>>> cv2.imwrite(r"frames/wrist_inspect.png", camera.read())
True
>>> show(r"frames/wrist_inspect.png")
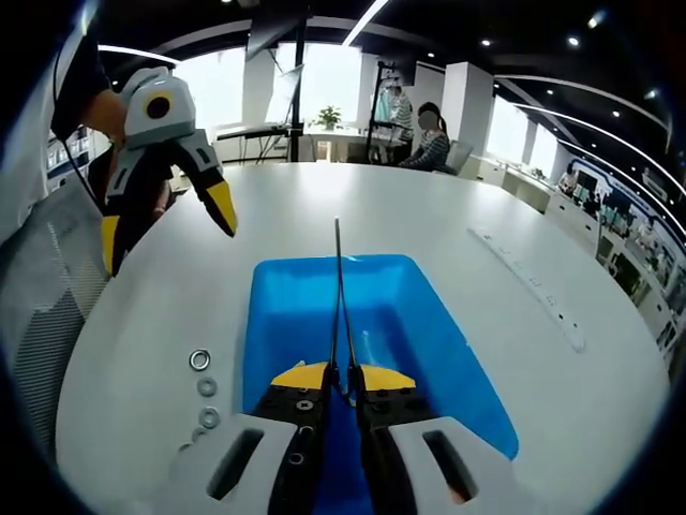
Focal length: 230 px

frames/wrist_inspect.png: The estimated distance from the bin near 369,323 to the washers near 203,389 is six inches.
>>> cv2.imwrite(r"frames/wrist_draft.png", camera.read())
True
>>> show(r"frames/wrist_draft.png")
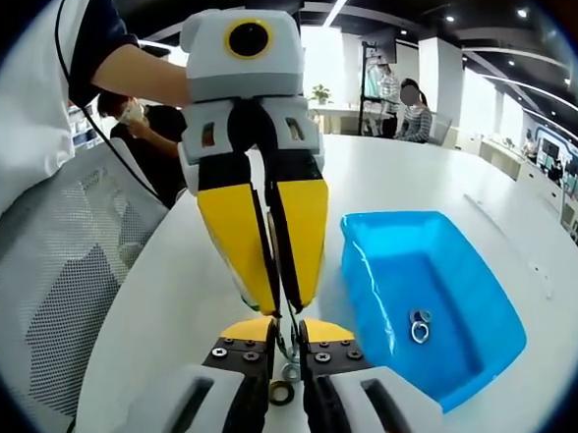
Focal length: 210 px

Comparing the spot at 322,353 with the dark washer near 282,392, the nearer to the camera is the spot at 322,353.
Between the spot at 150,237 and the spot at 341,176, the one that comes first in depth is the spot at 150,237.
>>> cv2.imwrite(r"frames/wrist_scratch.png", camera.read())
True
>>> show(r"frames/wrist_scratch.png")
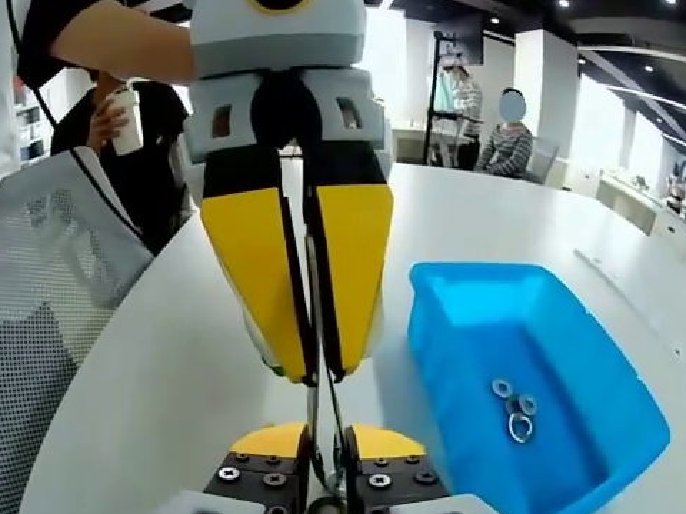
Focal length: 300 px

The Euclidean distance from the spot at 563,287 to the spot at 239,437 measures nine inches.
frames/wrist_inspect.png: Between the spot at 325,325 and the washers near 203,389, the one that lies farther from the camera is the spot at 325,325.
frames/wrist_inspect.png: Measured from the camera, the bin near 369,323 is seven inches away.
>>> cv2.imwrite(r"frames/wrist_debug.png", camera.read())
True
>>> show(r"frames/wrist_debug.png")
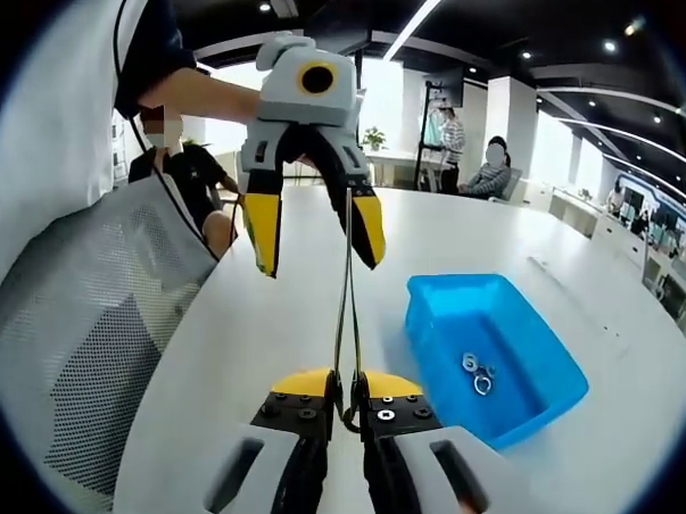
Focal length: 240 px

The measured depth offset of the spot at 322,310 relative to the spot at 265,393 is four inches.
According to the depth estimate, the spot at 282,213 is twenty-one inches from the camera.
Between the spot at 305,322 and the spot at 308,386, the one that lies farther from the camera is the spot at 305,322.
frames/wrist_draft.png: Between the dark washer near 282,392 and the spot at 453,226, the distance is eight inches.
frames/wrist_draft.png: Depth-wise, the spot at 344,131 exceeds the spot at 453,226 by ninety-six inches.
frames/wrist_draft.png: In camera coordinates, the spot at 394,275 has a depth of seven inches.
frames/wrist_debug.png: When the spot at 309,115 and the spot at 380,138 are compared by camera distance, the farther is the spot at 380,138.
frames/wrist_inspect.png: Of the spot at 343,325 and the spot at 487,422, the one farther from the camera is the spot at 343,325.
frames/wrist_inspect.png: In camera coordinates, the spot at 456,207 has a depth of eighteen inches.
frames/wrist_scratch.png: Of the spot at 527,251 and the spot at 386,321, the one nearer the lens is the spot at 386,321.
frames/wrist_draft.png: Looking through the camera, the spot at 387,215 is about seven inches away.
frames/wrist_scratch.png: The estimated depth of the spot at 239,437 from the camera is five inches.
